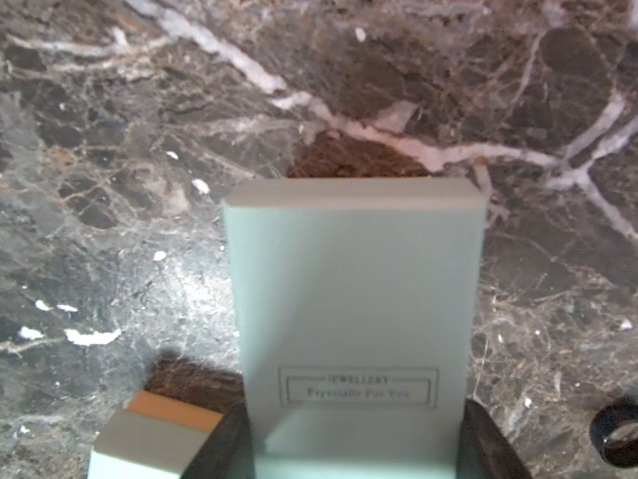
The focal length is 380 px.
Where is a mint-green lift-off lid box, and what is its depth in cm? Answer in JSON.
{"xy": [353, 257], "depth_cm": 7.5}
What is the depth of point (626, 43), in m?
0.109
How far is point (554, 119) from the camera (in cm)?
11.5
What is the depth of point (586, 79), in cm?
11.2
